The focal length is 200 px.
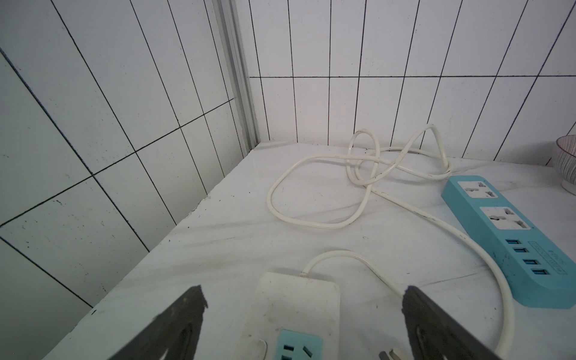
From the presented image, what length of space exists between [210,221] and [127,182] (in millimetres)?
119

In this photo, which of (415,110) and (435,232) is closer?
(435,232)

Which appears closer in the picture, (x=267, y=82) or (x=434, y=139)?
(x=434, y=139)

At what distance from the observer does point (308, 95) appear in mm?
424

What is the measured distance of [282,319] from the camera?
0.522ft

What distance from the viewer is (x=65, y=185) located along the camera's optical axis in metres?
0.215

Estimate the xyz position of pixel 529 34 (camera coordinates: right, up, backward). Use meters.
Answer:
(0.323, 0.193, -0.281)

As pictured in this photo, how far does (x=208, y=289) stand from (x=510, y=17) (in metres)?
0.507

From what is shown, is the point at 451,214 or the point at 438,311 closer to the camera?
the point at 438,311

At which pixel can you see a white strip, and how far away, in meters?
(280,311), 0.163 meters

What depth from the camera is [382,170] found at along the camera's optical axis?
35.3cm

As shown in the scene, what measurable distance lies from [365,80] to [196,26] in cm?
30.7

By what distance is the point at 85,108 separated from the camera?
22.1 centimetres

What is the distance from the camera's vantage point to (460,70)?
32.6 cm

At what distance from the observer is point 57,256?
0.713 ft

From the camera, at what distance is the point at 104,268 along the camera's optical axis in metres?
0.258

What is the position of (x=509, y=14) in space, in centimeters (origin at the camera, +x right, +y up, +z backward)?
(29.1, 21.7, -27.8)

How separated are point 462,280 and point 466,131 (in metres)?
0.279
